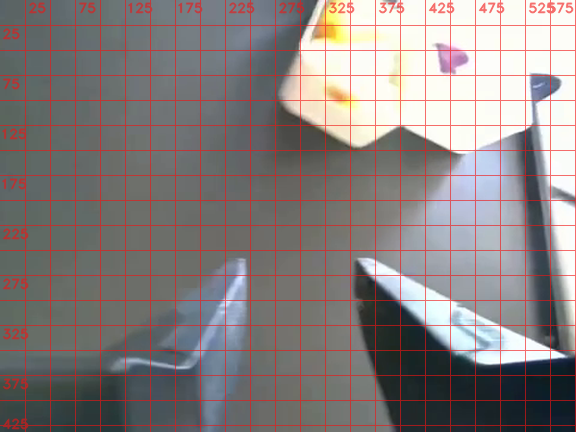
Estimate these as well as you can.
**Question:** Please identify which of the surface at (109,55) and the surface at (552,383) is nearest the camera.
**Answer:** the surface at (552,383)

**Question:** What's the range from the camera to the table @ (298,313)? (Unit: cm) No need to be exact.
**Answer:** 37 centimeters

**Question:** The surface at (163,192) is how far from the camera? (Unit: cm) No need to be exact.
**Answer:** 36 centimeters

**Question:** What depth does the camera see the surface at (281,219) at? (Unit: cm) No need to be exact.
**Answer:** 40 centimeters

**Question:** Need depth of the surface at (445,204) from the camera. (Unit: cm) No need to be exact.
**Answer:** 50 centimeters

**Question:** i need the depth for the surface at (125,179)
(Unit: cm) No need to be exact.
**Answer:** 35 centimeters

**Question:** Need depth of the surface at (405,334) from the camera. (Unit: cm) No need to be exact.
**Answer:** 8 centimeters

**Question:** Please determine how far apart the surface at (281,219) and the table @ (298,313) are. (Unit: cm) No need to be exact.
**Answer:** 9 centimeters

